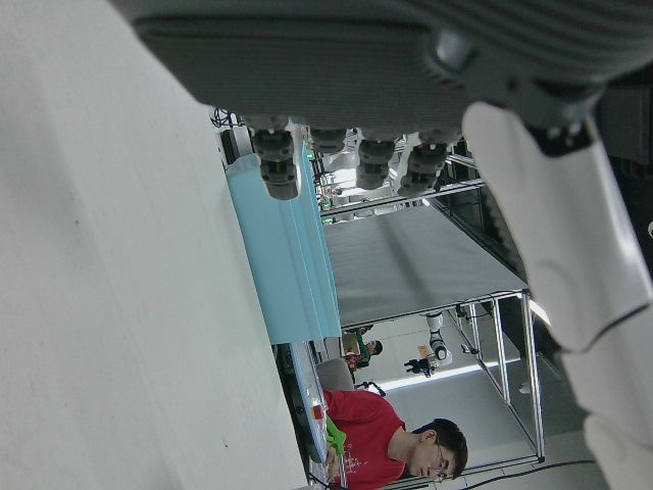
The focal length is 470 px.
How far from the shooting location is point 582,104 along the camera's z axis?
2.66 inches

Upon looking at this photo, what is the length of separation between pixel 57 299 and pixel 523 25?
27.2cm

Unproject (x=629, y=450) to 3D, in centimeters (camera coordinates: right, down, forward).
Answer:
(5.1, 3.5, 8.0)

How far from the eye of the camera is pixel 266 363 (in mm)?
730

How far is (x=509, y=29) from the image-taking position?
0.200 ft

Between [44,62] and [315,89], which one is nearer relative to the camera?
[315,89]

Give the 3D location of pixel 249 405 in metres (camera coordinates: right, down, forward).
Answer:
(-0.098, 0.203, 0.589)

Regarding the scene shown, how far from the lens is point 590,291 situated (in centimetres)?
7.4

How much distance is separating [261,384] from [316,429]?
0.375 m

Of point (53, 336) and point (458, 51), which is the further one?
point (53, 336)

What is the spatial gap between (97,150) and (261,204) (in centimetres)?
40.1

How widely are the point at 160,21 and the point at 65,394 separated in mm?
239

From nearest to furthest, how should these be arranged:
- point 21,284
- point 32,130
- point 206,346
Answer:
point 21,284
point 32,130
point 206,346

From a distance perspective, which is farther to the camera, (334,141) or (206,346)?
(206,346)

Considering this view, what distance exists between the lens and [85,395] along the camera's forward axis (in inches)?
10.50

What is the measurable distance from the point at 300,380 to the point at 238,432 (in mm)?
422

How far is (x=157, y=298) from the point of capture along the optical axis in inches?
15.30

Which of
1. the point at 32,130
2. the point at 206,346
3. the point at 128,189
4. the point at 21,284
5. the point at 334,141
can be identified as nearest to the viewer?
the point at 334,141

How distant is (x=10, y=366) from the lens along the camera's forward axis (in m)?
0.217

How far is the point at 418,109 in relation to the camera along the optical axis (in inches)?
3.51

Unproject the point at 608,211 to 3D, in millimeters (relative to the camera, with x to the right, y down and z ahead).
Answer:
(43, -5, 72)

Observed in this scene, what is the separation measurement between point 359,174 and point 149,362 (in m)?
0.229

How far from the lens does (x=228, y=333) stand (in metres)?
0.565
